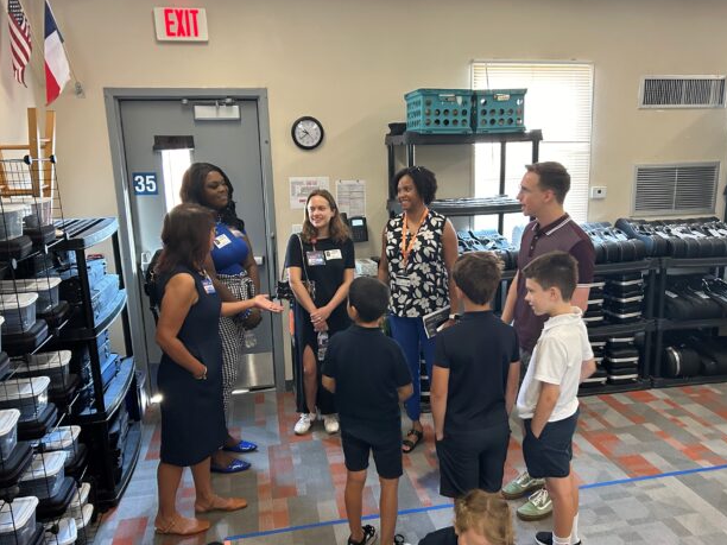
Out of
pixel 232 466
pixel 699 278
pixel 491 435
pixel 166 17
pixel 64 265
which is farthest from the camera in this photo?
pixel 699 278

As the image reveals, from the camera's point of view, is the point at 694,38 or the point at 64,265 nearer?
the point at 64,265

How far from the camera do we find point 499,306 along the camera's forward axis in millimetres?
4123

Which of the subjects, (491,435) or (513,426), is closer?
(491,435)

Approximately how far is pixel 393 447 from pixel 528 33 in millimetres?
3350

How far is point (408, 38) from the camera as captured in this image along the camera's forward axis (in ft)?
13.5

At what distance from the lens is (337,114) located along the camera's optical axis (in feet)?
13.5

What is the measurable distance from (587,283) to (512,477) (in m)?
1.17

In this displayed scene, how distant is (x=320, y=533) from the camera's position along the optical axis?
2.59 m

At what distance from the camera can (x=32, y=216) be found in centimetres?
222

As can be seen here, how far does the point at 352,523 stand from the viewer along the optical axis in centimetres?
237

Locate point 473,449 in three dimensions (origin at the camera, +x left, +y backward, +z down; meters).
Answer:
(-0.40, -2.10, 0.64)

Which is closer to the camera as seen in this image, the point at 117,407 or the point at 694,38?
the point at 117,407

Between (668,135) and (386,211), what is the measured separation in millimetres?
2355

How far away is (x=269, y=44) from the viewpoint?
3.95 m

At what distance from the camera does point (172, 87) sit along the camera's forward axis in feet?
12.7

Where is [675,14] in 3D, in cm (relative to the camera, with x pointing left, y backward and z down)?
(-238, -448, -197)

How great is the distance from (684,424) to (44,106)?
4438 mm

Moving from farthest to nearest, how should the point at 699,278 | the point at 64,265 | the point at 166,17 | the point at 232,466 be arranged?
1. the point at 699,278
2. the point at 166,17
3. the point at 232,466
4. the point at 64,265

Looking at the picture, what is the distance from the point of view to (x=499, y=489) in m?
2.21

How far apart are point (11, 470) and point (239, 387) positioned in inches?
103

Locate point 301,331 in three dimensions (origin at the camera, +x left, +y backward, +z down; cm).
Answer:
(37, -353, 36)

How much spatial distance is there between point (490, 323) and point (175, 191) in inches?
109
